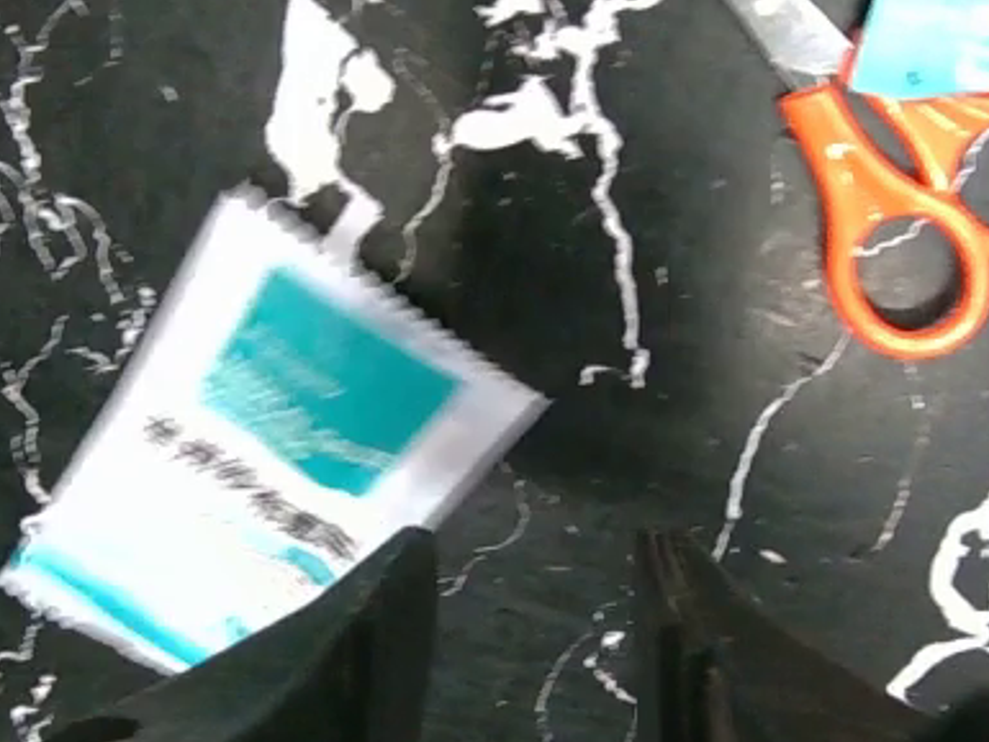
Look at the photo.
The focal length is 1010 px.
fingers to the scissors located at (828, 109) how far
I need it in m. 0.076 meters.
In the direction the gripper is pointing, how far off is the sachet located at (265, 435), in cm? 3.3 centimeters.
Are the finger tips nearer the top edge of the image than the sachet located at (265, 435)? No.
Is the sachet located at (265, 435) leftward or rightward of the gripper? Left.
